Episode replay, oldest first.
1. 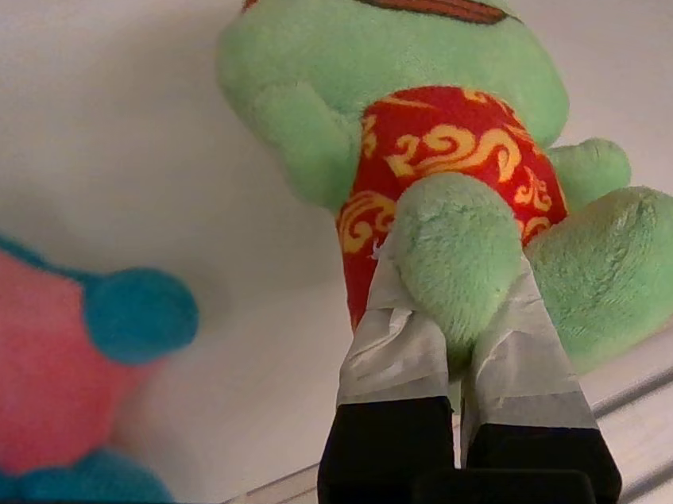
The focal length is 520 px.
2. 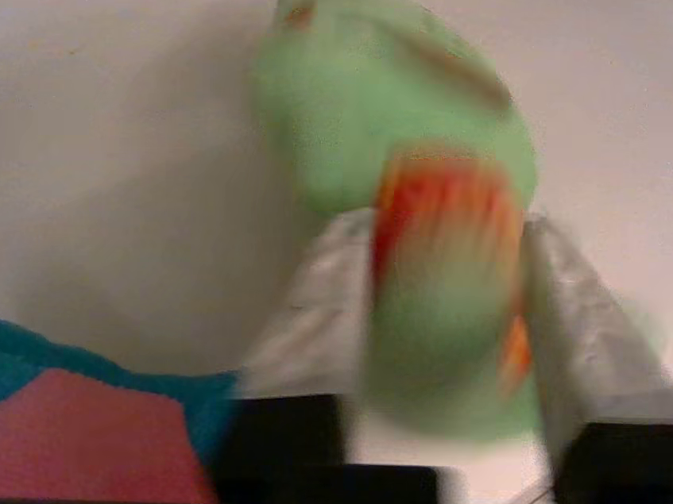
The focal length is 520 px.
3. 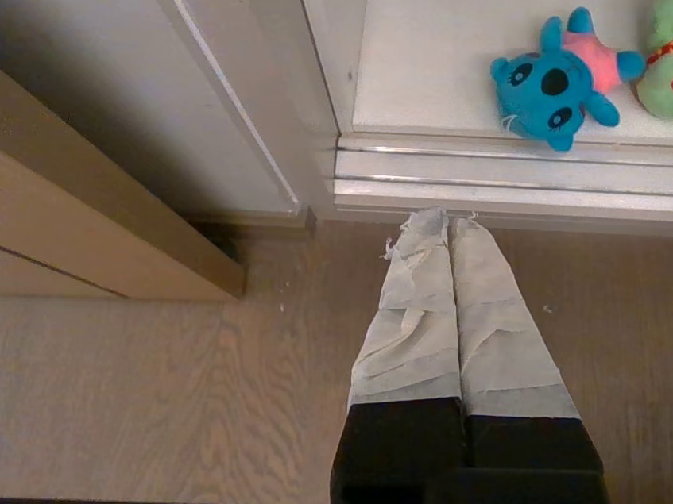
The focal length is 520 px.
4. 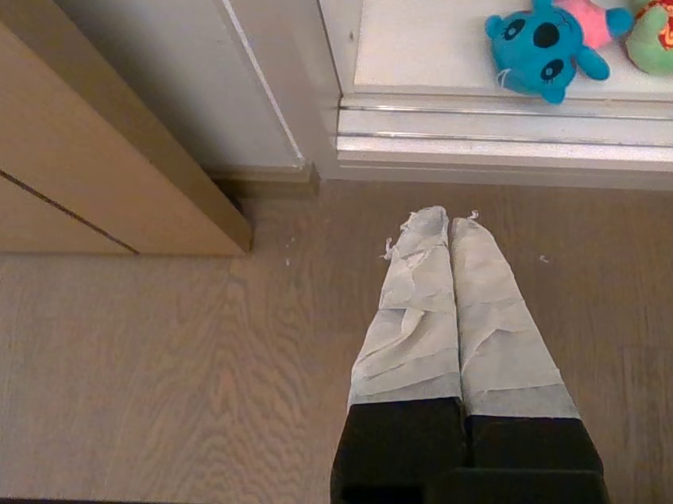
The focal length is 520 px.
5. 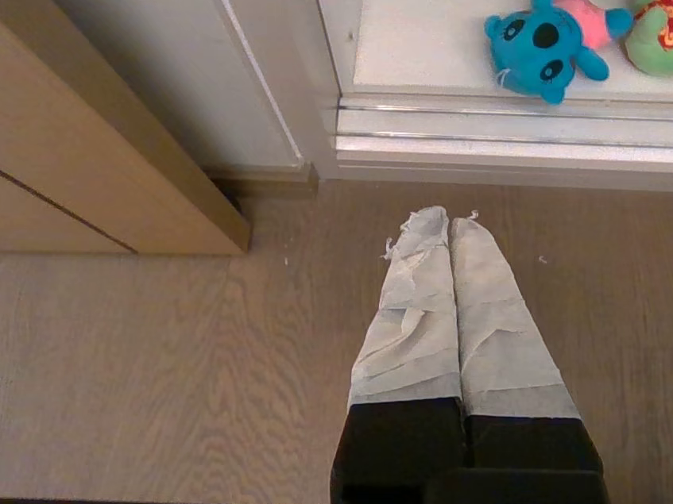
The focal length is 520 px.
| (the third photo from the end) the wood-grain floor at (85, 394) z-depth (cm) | 73.9 |
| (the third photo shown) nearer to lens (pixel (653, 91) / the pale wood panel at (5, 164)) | pale wood panel at (5, 164) |
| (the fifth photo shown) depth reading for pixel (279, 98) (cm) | 58.6 |
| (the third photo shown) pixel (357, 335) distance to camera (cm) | 70.8 |
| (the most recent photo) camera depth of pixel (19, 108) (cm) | 40.7 |
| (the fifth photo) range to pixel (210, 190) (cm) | 61.6 |
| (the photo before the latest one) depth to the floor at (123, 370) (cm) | 74.5 |
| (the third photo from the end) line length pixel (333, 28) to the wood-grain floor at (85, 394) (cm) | 57.8 |
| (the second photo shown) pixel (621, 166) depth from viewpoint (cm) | 29.8 |
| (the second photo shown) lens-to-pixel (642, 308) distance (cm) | 26.2 |
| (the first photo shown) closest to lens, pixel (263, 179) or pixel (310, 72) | pixel (310, 72) |
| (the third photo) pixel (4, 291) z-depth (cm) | 75.5 |
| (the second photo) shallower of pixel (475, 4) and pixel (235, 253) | pixel (235, 253) |
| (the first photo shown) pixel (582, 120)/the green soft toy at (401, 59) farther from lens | pixel (582, 120) |
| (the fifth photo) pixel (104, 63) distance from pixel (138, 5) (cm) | 7.7 |
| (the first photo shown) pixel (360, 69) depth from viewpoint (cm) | 19.7 |
